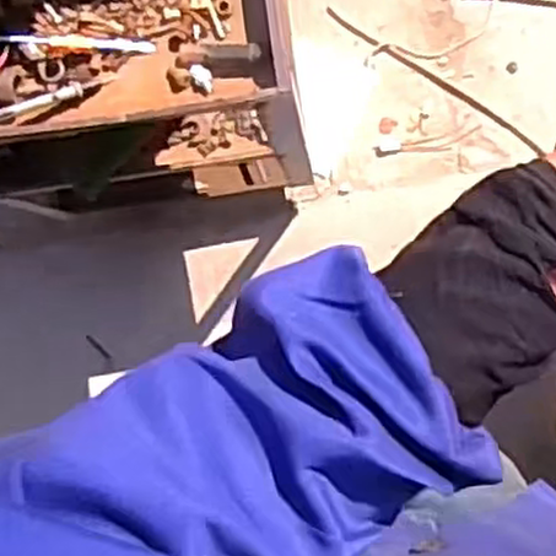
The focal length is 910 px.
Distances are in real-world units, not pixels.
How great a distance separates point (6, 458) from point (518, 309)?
0.183 metres

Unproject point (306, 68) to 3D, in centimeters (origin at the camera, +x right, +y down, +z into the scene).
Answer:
(4.6, -33.7, 143.2)

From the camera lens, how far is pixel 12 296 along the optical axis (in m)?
1.472

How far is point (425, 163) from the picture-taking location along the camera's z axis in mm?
1408

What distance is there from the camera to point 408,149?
4.627ft

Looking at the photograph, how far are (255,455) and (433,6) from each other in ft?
4.041

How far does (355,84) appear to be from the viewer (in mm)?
1426

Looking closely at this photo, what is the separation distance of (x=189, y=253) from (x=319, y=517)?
3.735 ft

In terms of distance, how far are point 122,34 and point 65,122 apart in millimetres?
92

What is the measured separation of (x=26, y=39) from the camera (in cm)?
79.1

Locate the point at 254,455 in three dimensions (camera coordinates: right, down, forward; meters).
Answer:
(-0.008, 0.059, 0.310)

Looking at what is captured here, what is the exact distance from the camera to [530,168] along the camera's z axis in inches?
13.62

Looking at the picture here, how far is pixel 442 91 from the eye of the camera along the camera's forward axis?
1408 mm

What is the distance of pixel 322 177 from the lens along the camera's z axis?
1.421 m

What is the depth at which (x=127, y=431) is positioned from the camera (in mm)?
307

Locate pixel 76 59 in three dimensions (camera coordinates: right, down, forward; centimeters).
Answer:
(-17.7, -19.3, 79.4)
